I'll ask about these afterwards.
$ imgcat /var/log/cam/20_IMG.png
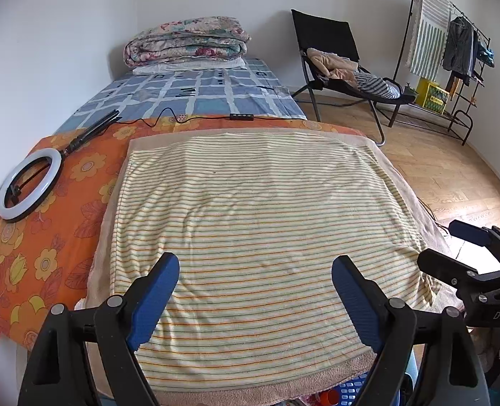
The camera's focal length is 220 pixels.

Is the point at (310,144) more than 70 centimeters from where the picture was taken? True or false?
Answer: False
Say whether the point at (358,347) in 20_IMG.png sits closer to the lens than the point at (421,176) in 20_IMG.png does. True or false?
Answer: True
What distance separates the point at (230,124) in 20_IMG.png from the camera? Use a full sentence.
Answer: Measured from the camera, the point at (230,124) in 20_IMG.png is 57.9 centimeters away.
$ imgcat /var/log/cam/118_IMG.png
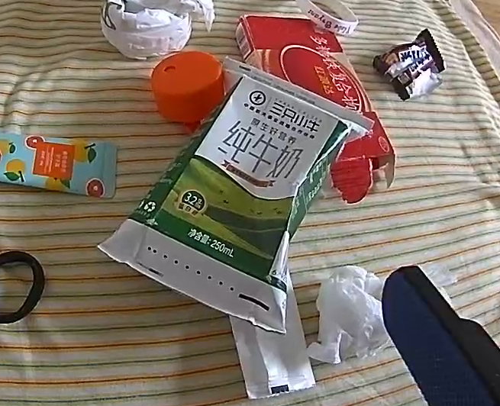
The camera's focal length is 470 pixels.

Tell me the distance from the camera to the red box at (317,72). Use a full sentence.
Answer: In camera coordinates, the red box at (317,72) has a depth of 32.7 centimeters.
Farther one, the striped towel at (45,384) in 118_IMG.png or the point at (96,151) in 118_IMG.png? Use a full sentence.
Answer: Given the striped towel at (45,384) in 118_IMG.png and the point at (96,151) in 118_IMG.png, the farther one from the lens is the point at (96,151) in 118_IMG.png.
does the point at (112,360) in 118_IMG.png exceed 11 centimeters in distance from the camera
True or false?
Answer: True
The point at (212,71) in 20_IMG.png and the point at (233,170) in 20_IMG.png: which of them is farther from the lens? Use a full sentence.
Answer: Of the point at (212,71) in 20_IMG.png and the point at (233,170) in 20_IMG.png, the one with the larger depth is the point at (212,71) in 20_IMG.png.
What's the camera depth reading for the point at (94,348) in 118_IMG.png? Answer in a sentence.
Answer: The distance from the camera to the point at (94,348) in 118_IMG.png comes out to 22.1 centimeters.
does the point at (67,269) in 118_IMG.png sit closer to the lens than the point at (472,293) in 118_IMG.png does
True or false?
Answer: True
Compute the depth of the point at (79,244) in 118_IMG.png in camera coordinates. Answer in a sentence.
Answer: The distance from the camera to the point at (79,244) in 118_IMG.png comes out to 24.2 centimeters.
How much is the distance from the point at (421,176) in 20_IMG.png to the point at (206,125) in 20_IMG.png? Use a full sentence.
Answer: The point at (206,125) in 20_IMG.png lies at a distance from the point at (421,176) in 20_IMG.png of about 130.9 centimeters.
